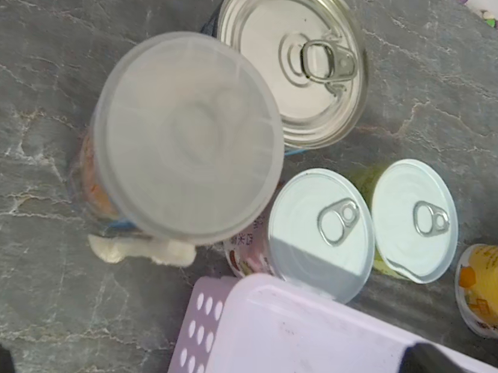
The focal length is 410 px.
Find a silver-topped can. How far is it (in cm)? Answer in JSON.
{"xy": [281, 16], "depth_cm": 19.7}
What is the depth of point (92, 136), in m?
0.122
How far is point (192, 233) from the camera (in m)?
0.124
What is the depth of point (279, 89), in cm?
18.9
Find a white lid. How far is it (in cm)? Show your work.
Position in the image: (189, 129)
Endpoints: (170, 238), (207, 36)
Size in pixels = √((207 − 170)² + (238 − 36)²) = 205 px
Real size ≈ 6.3 cm
Depth = focal length × real size ÷ size in pixels = 410 × 6.3 ÷ 205 = 12.6 cm
